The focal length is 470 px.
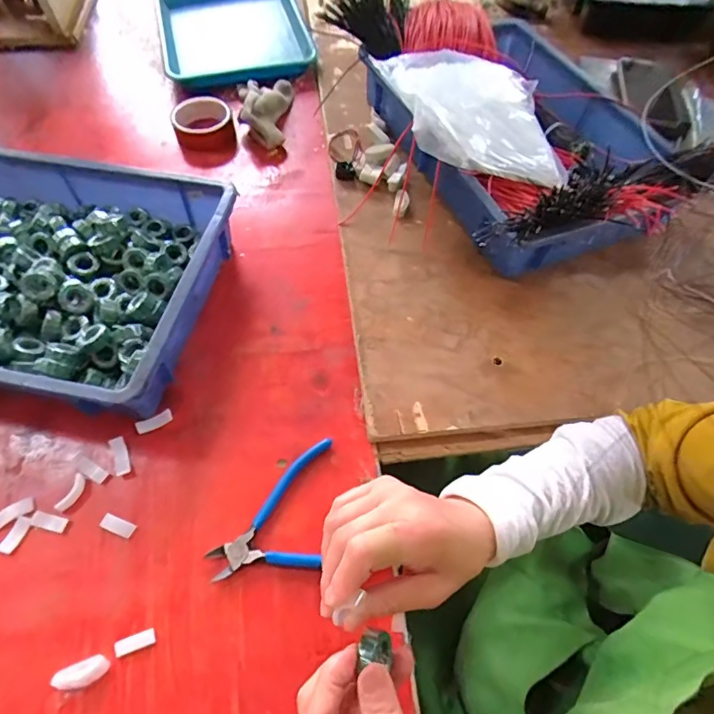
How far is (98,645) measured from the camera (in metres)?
0.37

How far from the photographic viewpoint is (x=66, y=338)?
0.47 meters

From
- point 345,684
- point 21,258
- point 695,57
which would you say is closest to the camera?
point 345,684

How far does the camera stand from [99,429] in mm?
461

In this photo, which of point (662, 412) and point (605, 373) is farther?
point (605, 373)

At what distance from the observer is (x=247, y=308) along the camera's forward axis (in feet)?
1.82

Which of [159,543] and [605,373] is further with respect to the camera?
[605,373]

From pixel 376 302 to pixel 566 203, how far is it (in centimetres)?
21.8

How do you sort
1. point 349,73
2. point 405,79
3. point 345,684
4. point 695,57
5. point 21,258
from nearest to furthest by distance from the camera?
point 345,684 < point 21,258 < point 405,79 < point 349,73 < point 695,57

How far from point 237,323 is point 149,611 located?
0.30m

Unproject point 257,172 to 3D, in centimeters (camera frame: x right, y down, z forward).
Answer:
(-14.4, -26.8, 67.6)

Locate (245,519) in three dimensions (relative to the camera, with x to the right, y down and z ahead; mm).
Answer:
(-100, 146, 418)

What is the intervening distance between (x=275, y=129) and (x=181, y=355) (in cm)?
38.4

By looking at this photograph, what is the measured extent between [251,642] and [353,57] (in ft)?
2.69

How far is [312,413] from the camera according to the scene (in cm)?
48.6

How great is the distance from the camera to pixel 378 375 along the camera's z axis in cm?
48.5

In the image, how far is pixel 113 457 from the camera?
0.44 meters

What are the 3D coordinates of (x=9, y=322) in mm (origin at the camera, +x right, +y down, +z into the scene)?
(-357, -36, 478)

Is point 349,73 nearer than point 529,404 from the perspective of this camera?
No

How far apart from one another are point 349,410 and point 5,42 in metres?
0.92

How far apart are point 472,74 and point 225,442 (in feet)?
1.72

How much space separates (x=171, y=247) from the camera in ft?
1.77

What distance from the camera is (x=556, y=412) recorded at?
0.48 meters
